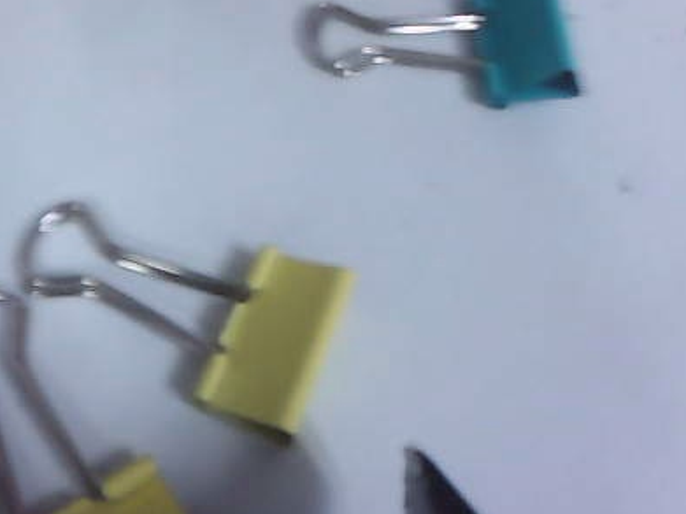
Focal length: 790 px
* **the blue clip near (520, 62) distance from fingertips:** 0.083m
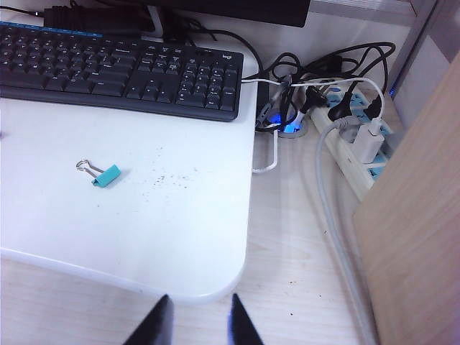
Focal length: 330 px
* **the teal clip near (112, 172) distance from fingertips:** 0.273m
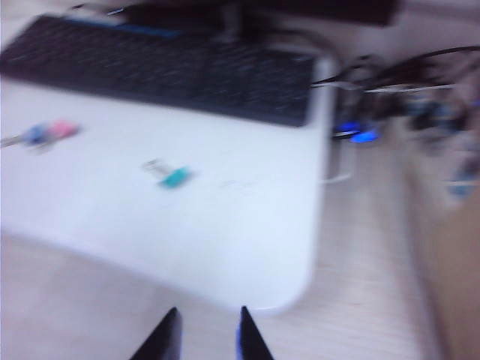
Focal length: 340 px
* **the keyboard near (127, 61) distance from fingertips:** 0.443m
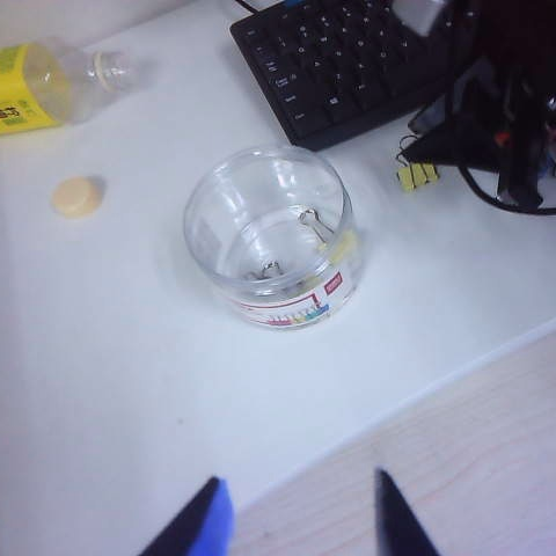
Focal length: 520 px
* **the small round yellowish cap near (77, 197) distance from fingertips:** 0.386m
